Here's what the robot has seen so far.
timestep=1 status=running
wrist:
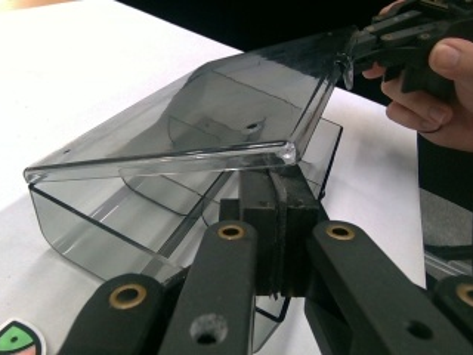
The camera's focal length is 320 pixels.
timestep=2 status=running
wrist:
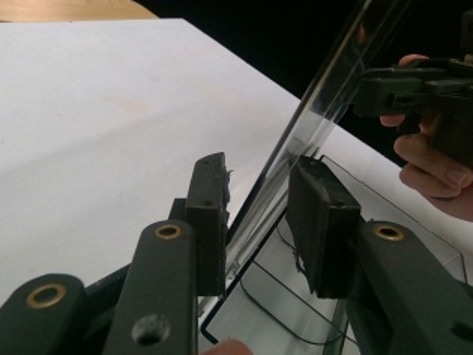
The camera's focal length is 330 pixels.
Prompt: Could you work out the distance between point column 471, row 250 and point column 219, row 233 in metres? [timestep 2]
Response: 0.380m

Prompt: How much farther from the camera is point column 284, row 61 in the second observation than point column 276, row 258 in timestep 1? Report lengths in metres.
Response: 0.608m

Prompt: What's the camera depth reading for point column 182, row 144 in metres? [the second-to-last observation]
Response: 0.123m

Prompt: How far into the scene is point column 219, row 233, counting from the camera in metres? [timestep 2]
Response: 0.079m

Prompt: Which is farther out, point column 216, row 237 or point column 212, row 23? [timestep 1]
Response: point column 212, row 23

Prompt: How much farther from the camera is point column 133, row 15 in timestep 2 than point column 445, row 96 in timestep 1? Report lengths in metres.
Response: 0.199m

